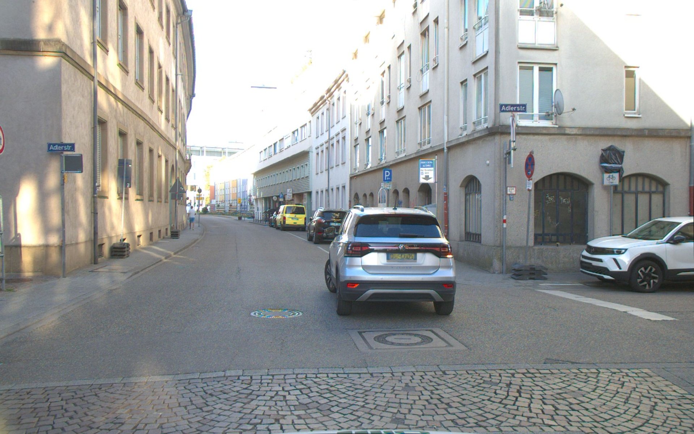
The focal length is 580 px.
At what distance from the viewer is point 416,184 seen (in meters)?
22.7

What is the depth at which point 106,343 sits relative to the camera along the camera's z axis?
6947 mm

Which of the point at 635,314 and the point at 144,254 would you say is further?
the point at 144,254

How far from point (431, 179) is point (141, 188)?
11.9 meters

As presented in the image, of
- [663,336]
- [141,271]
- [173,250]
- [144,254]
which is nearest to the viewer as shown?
[663,336]

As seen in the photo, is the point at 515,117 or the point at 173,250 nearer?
the point at 515,117

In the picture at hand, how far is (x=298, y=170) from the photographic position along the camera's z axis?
5673cm

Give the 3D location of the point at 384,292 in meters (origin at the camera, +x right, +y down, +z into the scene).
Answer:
(0.44, 1.03, 7.91)

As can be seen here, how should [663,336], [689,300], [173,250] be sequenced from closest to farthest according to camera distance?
1. [663,336]
2. [689,300]
3. [173,250]

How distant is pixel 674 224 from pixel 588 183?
3314 mm

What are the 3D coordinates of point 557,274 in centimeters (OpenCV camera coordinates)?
(522, 149, 1488)

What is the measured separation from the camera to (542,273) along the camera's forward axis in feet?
46.7

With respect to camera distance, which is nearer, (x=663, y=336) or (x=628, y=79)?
(x=663, y=336)

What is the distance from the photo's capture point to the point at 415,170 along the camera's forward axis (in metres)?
22.7

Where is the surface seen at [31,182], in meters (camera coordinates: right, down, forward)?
(-7.51, -0.68, 13.64)

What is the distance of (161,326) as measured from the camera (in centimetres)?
793

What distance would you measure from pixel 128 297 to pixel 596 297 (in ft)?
28.6

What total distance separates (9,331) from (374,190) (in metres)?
23.2

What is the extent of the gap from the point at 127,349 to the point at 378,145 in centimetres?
2326

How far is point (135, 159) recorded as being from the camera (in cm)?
2189

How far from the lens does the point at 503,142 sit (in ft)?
50.1

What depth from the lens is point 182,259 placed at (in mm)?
19029

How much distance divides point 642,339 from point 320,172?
41.7 m
